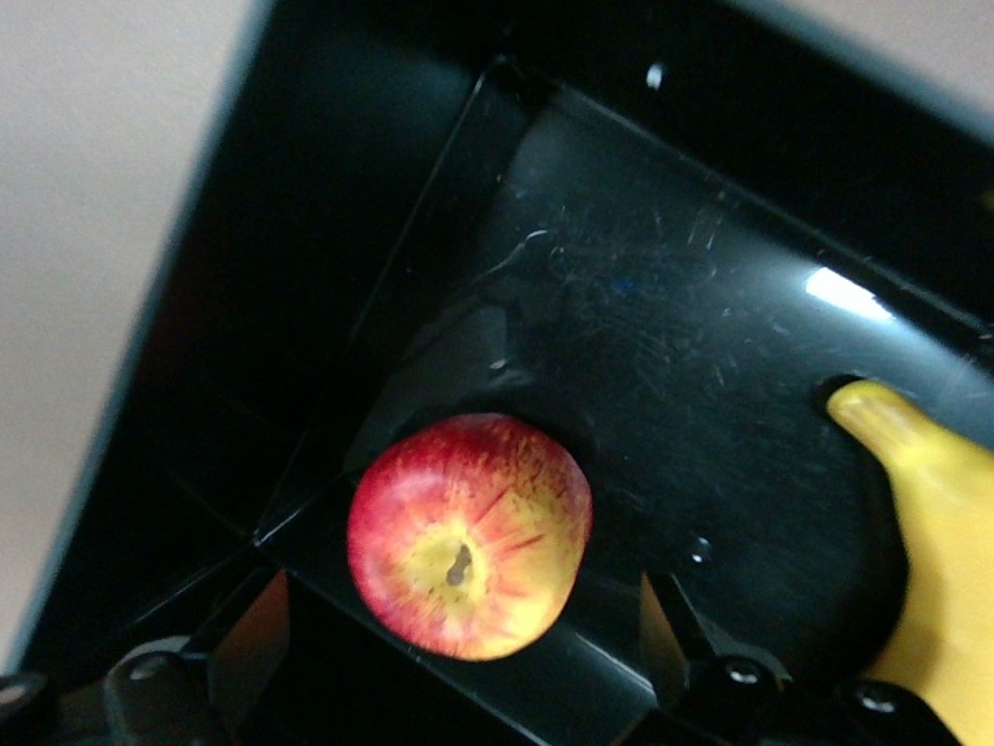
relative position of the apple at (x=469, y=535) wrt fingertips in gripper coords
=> 0.1 inches to the right, 0.9 inches up and 0.2 inches back
